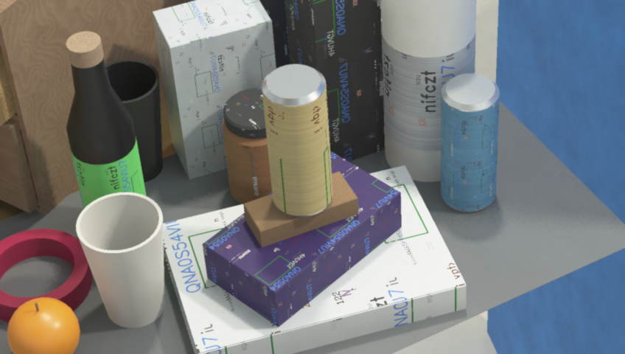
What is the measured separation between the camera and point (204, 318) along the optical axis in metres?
1.337

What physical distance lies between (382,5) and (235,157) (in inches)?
7.85

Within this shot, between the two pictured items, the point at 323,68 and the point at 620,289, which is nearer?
the point at 323,68

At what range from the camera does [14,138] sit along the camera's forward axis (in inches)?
55.95

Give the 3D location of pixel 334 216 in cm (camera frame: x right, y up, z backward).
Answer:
(1.9, -3.5, -134.6)

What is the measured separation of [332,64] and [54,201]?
30.8 centimetres

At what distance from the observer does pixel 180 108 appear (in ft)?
4.775

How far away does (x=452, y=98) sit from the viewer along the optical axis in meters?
1.380

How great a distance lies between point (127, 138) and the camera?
1.367 m

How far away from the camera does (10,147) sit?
142.8cm

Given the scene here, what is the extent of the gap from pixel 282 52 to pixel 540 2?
452 millimetres

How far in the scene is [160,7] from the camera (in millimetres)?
1534

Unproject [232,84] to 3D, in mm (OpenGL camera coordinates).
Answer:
(-77, 89, -1459)

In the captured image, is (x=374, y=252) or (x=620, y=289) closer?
(x=374, y=252)

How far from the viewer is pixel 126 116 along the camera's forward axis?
4.475ft

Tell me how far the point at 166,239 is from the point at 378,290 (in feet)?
0.682
